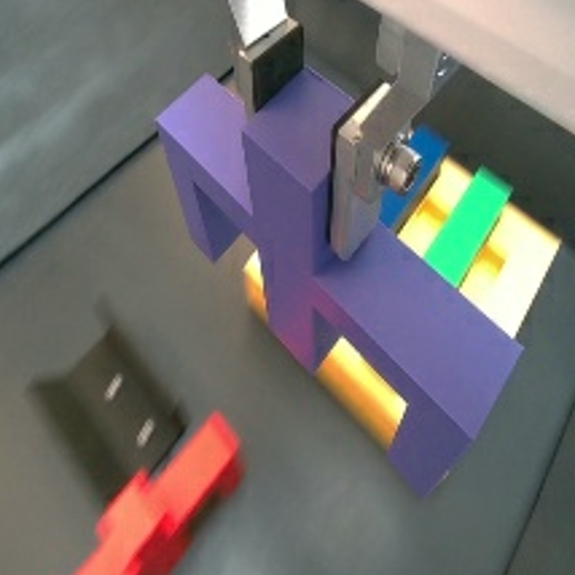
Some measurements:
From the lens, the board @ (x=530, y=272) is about 41.6 centimetres away.
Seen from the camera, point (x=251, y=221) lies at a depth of 16.9 centimetres.
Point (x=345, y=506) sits 37.7 centimetres from the camera.
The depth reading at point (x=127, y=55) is 54.0 centimetres.
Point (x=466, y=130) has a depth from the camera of 51.9 centimetres.
